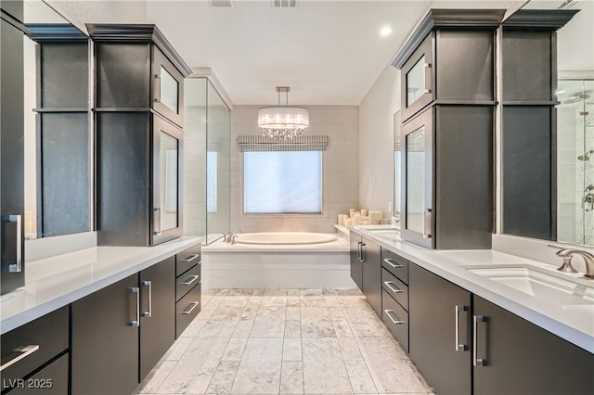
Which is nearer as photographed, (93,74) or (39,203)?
(39,203)

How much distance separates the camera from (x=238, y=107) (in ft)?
18.1

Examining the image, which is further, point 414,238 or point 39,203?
point 414,238

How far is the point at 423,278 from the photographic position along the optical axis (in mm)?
1655

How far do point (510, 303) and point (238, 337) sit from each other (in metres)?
2.08

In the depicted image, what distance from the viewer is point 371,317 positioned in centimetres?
298

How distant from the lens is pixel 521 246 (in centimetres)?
167

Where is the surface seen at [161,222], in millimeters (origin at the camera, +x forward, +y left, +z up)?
(2223, 950, -173)

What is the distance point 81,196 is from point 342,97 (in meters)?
4.11

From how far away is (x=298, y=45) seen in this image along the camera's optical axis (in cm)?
334

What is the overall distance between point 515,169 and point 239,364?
2.09 meters

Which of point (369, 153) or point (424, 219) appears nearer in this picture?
point (424, 219)

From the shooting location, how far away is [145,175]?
2045 mm

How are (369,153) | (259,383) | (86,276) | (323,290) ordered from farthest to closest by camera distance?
(369,153) > (323,290) > (259,383) > (86,276)

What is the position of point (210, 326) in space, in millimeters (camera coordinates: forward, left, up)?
(2781, 764, -1139)

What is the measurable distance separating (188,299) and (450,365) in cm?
172

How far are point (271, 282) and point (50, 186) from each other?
2614 mm

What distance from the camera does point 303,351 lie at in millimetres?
2295

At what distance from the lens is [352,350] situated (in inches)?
91.0

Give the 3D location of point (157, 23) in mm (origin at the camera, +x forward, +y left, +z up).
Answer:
(2973, 1314, 1637)

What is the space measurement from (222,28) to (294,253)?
8.40 feet

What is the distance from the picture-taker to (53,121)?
5.85 feet

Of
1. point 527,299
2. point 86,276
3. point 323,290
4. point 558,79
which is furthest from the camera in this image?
point 323,290
